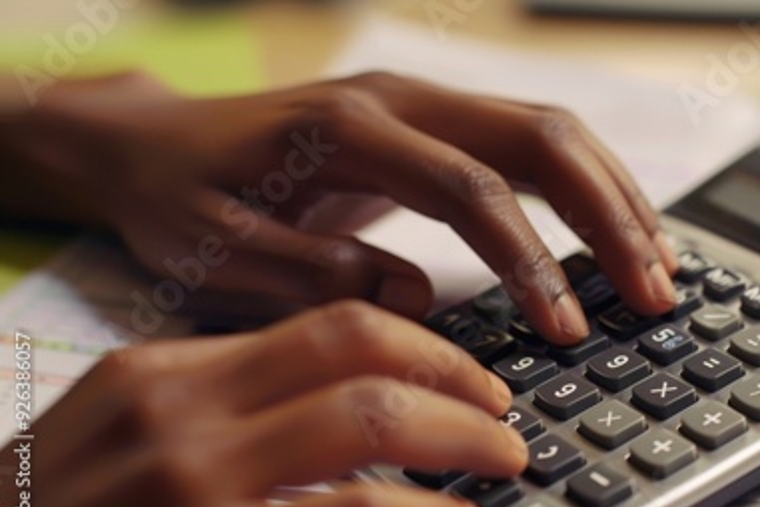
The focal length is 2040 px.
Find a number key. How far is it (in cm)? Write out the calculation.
Position in the image: (617, 368)
Opposite edges: (585, 374), (649, 366)
Size in pixels = sqrt((649 - 585)^2 + (374 - 366)^2) = 64 px
Physical size: about 1.3 cm
Distance from the camera = focal length * physical size / size in pixels = 2040 * 1.3 / 64 = 41.4 cm
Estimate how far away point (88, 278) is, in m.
0.494
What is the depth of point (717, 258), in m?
0.461
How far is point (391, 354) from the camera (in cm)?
38.8
